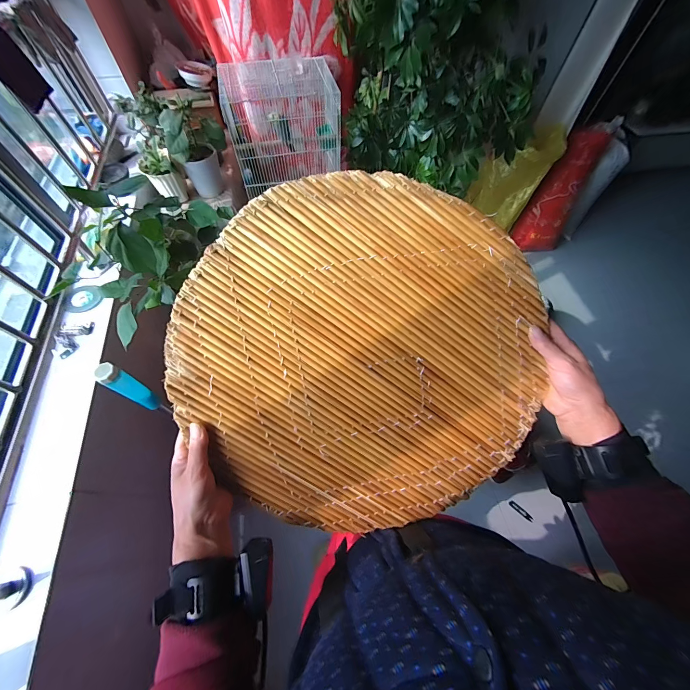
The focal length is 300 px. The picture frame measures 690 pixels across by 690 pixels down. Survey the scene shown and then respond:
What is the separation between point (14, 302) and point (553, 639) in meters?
1.45

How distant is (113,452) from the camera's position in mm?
724

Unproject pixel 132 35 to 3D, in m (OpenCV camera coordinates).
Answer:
(-1.008, -1.469, 1.420)

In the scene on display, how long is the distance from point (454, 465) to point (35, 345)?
3.201ft

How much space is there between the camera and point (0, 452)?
605 millimetres

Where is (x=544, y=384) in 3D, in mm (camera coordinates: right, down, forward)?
(256, 51, 383)

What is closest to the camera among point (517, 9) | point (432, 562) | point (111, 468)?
point (432, 562)

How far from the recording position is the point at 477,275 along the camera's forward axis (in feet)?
1.20

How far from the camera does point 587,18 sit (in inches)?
48.15

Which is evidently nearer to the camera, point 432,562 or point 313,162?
point 432,562

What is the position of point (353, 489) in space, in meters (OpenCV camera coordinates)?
(0.011, 0.191, 0.396)

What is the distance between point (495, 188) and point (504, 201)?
0.379ft

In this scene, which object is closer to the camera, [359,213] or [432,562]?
[432,562]

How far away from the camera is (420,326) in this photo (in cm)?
36.9

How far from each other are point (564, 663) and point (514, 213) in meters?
1.94

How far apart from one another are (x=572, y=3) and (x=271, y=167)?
4.704 ft

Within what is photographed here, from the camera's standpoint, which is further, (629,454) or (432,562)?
(629,454)

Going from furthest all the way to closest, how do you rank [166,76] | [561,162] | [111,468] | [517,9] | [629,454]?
[561,162] → [166,76] → [517,9] → [111,468] → [629,454]

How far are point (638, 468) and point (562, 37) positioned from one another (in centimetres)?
189.4

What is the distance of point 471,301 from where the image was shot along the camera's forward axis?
369mm

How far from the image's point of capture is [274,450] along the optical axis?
1.225ft

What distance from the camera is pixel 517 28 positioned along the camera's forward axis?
1.13 m

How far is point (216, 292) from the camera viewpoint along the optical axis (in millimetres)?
340
